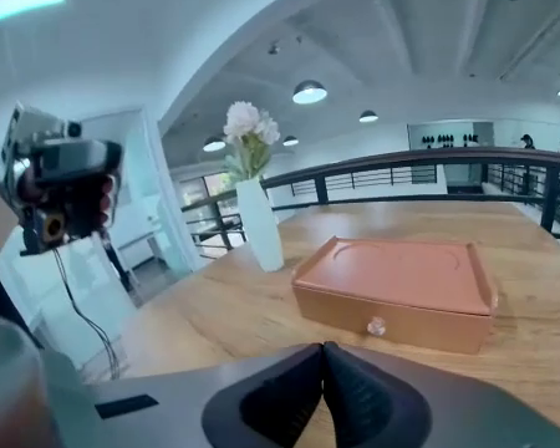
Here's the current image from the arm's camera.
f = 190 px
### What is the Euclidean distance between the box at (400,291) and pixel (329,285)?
The box at (400,291) and pixel (329,285) sit about 90 mm from each other.

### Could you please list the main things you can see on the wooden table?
Pinkish-brown box, white vase with flowers

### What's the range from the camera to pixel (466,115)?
Pixel (466,115) sits 3920 mm from the camera.

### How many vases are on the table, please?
One vase

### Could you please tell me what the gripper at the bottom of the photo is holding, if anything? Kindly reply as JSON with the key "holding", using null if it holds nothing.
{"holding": null}

